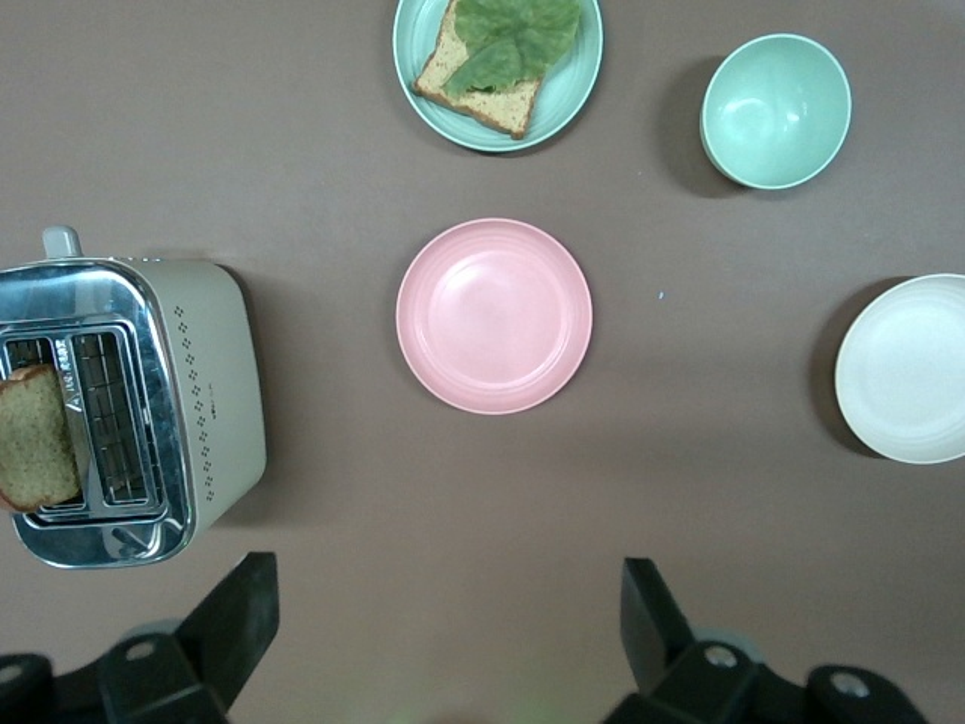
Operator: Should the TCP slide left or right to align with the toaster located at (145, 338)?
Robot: left
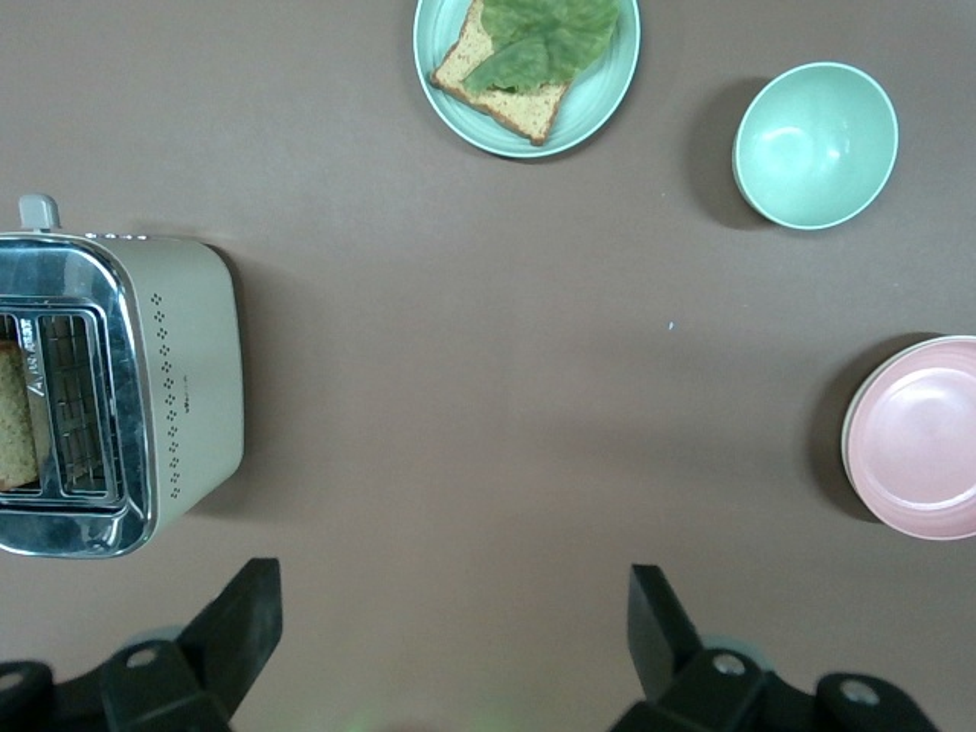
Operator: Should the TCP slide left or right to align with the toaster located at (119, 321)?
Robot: left
